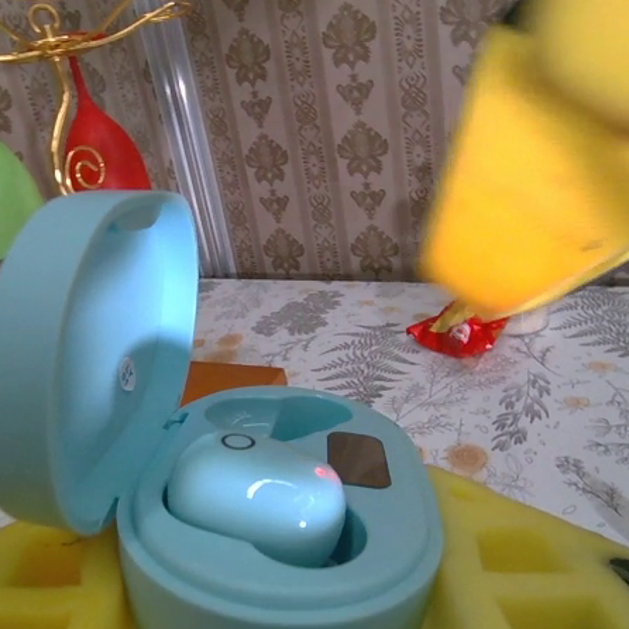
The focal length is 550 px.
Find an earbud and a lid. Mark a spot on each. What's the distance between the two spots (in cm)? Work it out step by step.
Earbud: pixel (243, 487), depth ≈ 6.0 cm
Lid: pixel (92, 306), depth ≈ 7.1 cm
Difference in the image plane ≈ 2.8 cm
Depth difference = 7.1 - 6.0 = 1.1 cm
Total distance = sqrt(difference in the image plane^2 + depth difference^2) = sqrt(2.8^2 + 1.1^2) = 3.0 cm
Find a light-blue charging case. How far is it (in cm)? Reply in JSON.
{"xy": [82, 430], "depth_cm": 6.7}
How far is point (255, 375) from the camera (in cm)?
50.7
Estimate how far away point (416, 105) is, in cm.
64.7
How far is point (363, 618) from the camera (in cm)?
5.1
